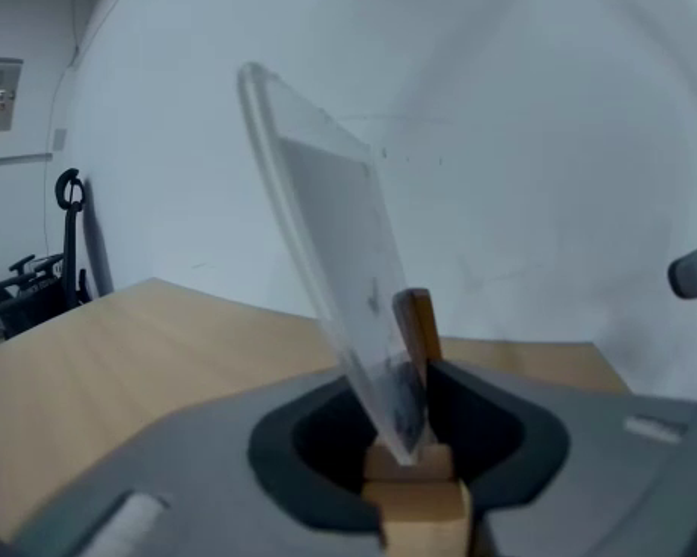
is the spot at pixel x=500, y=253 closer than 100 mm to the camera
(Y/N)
N
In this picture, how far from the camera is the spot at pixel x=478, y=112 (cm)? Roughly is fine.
About 20 cm.
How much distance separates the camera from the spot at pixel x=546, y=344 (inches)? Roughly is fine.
Estimated at 10 in.
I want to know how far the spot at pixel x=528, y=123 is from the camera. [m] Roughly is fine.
Roughly 0.18 m.
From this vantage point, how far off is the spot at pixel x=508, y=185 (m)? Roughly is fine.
Somewhere near 0.22 m.
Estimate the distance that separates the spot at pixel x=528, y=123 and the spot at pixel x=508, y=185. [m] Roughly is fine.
Roughly 0.08 m.
